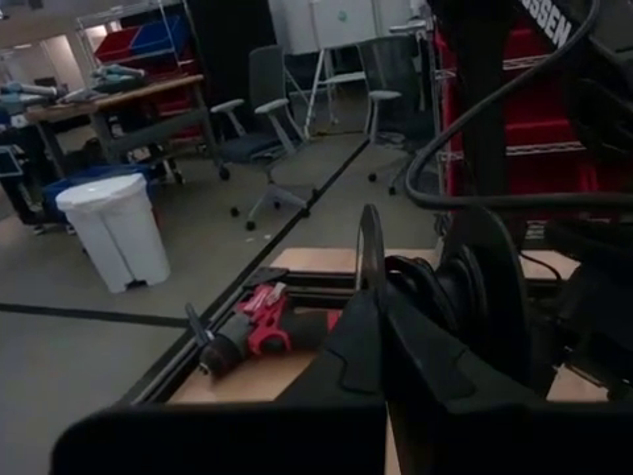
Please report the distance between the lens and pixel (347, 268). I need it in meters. 0.74m
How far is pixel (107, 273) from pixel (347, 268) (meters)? 2.30m
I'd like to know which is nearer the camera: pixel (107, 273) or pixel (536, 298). Pixel (536, 298)
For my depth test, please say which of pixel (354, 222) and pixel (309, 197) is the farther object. Pixel (309, 197)
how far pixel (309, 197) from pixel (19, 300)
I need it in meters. 2.03m
